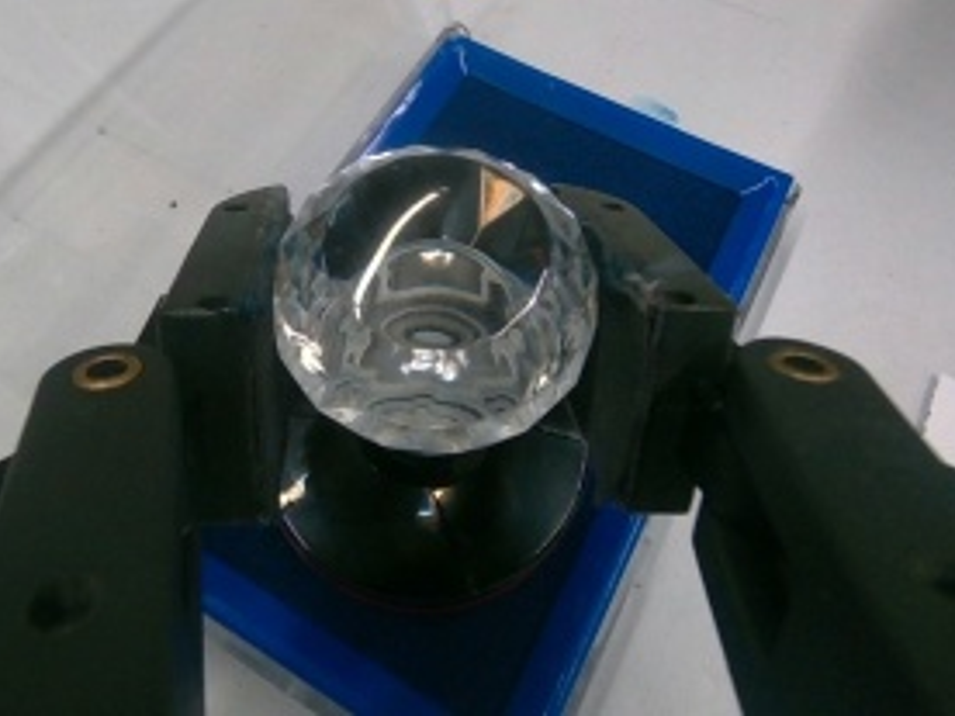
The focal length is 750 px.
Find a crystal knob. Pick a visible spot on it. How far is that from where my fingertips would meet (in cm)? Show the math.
Where the fingertips would meet: pixel (414, 269), depth: about 10.8 cm
Crystal knob: pixel (434, 281), depth: about 8.7 cm
Ahead = object depth - fingertip depth = 8.7 - 10.8 = -2.1 cm
Right of the fingertips: about 0.1 cm
Down from the fingertips: about 0.2 cm
Total distance = sqrt(ahead^2 + right^2 + down^2) = sqrt((-2.1)^2 + 0.1^2 + 0.2^2) = 2.1 cm
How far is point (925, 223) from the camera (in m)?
0.17
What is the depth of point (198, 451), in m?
0.08
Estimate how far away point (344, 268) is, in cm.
8.8
